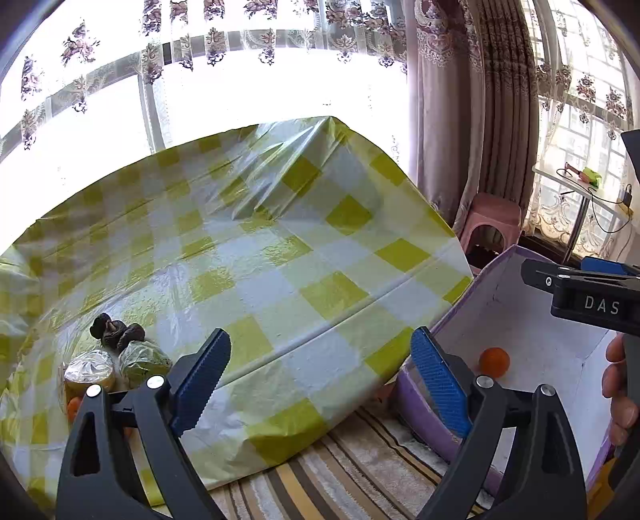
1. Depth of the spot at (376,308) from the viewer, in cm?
24.5cm
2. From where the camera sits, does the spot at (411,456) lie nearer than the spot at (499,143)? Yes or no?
Yes
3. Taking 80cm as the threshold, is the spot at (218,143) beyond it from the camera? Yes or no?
No
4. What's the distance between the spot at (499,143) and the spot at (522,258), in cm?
125.1cm
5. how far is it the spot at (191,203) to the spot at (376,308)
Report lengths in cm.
44.4cm
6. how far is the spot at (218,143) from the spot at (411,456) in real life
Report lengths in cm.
70.2cm
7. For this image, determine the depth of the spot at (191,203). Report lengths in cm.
47.1cm
